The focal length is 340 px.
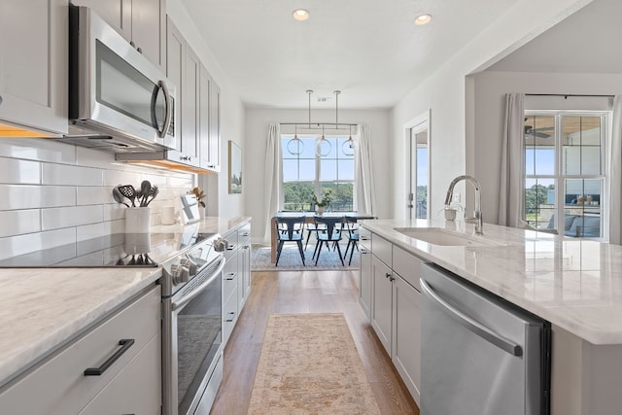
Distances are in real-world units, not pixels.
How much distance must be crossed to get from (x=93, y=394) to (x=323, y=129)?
6466 mm

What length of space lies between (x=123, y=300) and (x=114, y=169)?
54.3 inches

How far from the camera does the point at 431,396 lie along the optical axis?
4.40ft

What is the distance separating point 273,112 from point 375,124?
2.09 metres

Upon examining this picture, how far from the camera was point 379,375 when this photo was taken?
6.81 feet

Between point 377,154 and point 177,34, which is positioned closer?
point 177,34

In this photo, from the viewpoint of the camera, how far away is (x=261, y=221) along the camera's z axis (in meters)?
6.84

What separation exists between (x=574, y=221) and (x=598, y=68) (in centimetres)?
182

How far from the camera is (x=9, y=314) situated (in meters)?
0.69

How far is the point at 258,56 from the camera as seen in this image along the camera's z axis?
416 centimetres

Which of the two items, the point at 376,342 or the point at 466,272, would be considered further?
the point at 376,342

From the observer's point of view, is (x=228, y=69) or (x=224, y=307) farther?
(x=228, y=69)

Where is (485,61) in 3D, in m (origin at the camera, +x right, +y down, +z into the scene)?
(1.78, -1.49, 3.47)

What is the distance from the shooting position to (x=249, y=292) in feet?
11.5

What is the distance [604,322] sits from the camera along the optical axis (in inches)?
26.0

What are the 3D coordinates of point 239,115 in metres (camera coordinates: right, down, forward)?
(-1.27, -1.65, 6.05)

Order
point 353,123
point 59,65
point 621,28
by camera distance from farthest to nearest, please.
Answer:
point 353,123
point 621,28
point 59,65

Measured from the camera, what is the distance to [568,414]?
2.39 ft

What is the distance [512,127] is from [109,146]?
3998 mm

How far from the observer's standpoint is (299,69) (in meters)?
4.57

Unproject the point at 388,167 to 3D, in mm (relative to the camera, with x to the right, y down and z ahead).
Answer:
(1590, -820, 6992)

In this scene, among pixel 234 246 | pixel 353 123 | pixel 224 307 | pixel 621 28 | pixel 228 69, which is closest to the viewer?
pixel 224 307

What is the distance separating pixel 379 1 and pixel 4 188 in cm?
295
